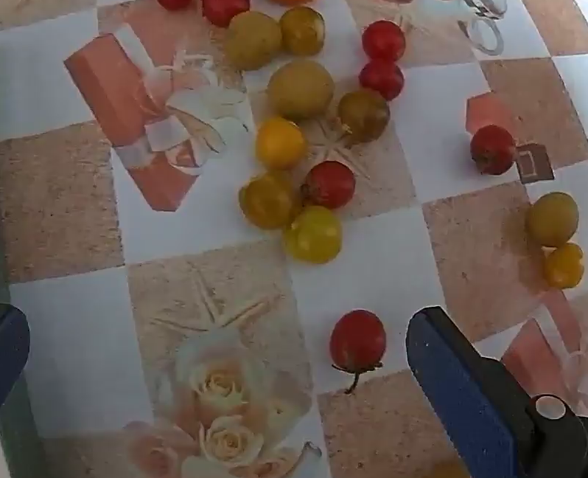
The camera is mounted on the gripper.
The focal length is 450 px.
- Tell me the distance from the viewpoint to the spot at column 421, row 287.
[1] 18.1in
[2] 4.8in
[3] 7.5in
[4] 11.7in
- 3
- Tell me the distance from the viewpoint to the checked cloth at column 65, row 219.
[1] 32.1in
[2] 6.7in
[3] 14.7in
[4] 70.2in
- 2
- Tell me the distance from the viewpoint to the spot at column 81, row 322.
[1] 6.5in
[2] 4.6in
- 1
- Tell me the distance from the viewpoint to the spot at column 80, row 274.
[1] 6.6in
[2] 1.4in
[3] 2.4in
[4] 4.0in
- 1
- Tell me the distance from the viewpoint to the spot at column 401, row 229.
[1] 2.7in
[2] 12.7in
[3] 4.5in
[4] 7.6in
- 4
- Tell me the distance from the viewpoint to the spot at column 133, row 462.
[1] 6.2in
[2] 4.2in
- 1
